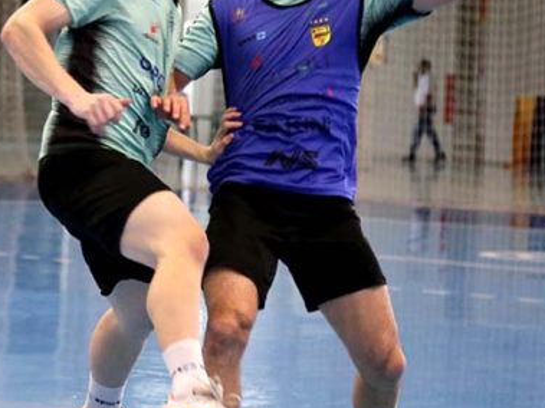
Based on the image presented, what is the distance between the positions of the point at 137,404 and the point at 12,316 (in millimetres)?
3431

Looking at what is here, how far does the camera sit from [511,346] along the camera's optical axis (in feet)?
38.5

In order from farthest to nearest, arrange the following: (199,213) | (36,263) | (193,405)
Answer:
(199,213)
(36,263)
(193,405)

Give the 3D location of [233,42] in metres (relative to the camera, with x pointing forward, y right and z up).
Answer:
(6.60, -0.13, 0.53)

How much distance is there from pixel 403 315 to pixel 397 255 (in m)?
4.97

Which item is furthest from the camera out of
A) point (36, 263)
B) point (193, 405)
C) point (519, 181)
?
point (519, 181)

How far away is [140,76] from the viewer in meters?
6.32

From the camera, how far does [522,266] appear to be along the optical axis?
17.6m

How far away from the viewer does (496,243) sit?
2025 cm

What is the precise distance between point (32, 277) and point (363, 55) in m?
8.43

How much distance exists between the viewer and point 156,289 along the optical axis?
230 inches

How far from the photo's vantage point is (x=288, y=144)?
6.48 metres

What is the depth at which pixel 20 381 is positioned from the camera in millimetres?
9520

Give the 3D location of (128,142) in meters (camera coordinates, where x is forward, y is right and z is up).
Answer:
(6.28, -0.45, 0.19)

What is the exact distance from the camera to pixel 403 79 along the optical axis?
141 ft

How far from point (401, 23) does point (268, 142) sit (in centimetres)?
61

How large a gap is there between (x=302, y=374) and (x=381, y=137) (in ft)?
107

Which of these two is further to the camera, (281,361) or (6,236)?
(6,236)

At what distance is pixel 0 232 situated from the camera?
1896cm

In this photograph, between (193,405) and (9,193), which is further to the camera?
(9,193)

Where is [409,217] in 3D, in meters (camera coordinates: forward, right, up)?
(23.70, 1.60, -0.16)

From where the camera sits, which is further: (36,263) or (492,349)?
(36,263)

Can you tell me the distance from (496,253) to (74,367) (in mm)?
9314
